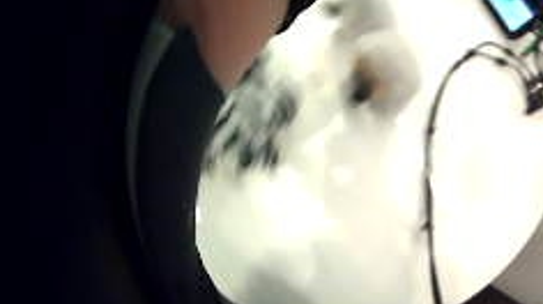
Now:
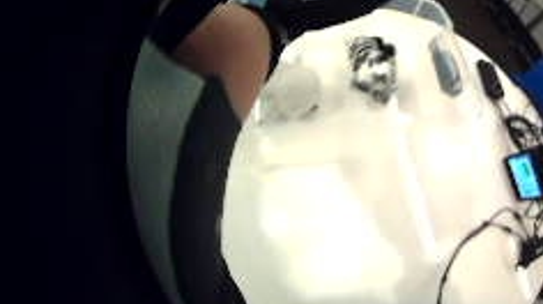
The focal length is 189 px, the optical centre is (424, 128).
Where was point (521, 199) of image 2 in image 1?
[510, 35]
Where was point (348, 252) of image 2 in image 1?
[302, 57]
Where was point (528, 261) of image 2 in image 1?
[541, 99]
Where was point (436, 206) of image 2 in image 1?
[410, 13]
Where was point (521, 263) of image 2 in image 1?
[533, 104]
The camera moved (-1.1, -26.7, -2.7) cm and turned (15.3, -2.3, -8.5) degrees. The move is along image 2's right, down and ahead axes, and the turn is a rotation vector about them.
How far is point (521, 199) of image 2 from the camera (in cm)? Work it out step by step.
Same point in image 1: (510, 35)
Lens distortion: too large to triangulate
Estimated depth: about 42.5 cm
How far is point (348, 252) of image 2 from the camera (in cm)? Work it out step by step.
Same point in image 1: (302, 57)
Lens distortion: too large to triangulate
Estimated depth: about 25.7 cm
